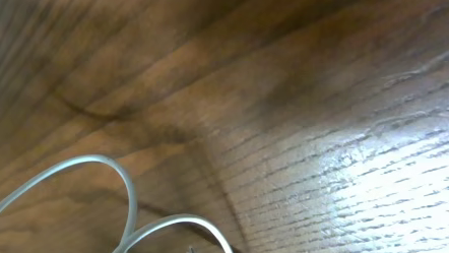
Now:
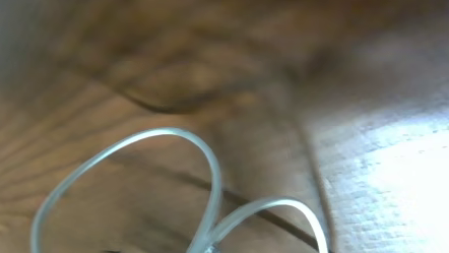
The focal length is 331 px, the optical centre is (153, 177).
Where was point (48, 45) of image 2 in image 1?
[13, 98]
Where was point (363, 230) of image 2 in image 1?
[274, 251]
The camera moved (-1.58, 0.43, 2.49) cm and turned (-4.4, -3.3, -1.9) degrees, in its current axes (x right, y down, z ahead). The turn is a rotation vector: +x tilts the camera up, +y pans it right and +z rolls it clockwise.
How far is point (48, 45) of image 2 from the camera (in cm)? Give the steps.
In image 1: (13, 98)
Lens distortion: small
Without the rotation = (13, 98) rotated by (4.4, 3.3, 1.9) degrees = (35, 68)
Parallax in y = 68 − 45 = 23 px
Pixels from centre = 68 − 177 = -109 px
Depth = (focal length × move down − pixels from centre × move ahead) / parallax = (331 × 0.43 − (-109) × 2.49) / 23 = (142.33 − (-271.41)) / 23 = 413.74 / 23 = 18.0 cm
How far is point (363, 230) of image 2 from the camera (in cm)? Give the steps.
In image 1: (274, 251)
Lens distortion: small
Without the rotation = (274, 251) rotated by (4.4, 3.3, 1.9) degrees = (292, 230)
Parallax in x = 292 − 363 = -71 px
Pixels from centre = 292 − 153 = 139 px
Depth = (focal length × move right − pixels from centre × move ahead) / parallax = (331 × (-1.58) − 139 × 2.49) / (-71) = (-522.98 − 346.11) / (-71) = -869.09 / (-71) = 12.2 cm
